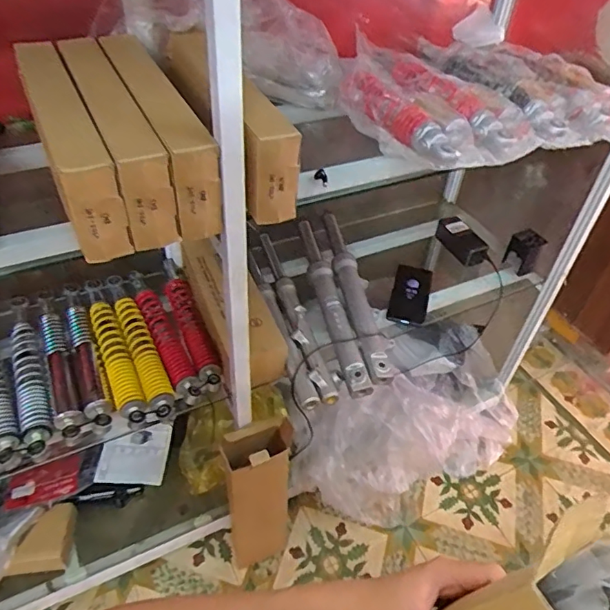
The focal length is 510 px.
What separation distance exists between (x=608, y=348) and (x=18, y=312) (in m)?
1.496

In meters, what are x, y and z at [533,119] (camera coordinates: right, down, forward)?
(0.351, -0.284, 0.781)

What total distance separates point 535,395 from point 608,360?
0.243 metres

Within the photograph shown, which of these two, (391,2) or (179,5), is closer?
(179,5)

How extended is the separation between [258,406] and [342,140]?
0.608 m

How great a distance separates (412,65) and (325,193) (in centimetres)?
38.1

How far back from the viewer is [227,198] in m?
0.572

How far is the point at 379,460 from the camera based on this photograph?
1123 mm

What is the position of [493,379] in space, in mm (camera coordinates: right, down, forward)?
(476, 188, 1291)

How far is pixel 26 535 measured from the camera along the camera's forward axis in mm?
982

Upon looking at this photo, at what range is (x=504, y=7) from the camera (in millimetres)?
992

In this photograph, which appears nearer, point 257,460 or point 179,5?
point 179,5

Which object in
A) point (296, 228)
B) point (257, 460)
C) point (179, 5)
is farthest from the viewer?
point (296, 228)

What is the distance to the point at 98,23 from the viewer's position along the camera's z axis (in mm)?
733

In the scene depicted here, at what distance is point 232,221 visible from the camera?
0.598m

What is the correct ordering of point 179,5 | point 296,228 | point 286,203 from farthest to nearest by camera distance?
1. point 296,228
2. point 179,5
3. point 286,203

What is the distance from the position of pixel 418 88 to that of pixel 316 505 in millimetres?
912

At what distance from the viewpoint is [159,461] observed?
3.637 feet

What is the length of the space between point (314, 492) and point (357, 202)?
26.51 inches

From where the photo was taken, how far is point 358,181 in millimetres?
719

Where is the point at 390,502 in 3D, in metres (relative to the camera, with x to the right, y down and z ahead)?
(0.200, 0.460, 1.190)

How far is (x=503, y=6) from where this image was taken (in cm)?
98.6
